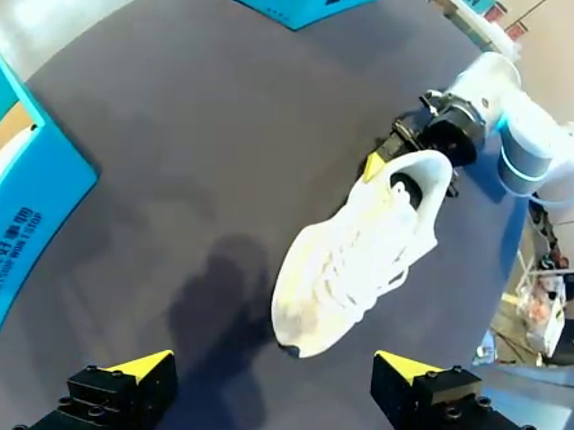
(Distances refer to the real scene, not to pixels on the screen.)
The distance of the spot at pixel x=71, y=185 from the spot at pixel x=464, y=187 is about 0.625 m.
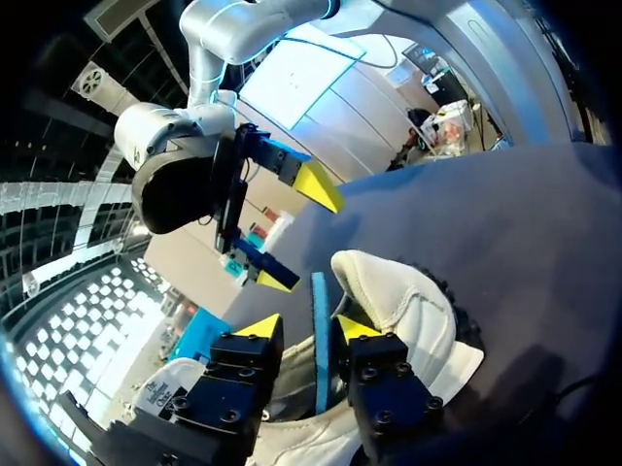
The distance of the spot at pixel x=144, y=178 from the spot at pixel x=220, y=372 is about 0.140 m.
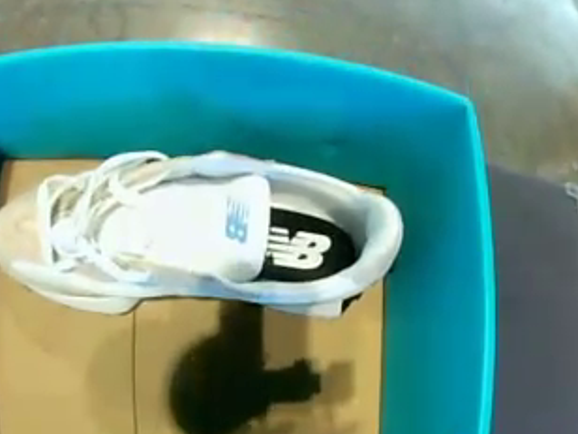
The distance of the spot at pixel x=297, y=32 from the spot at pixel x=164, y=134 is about 1.285 m.
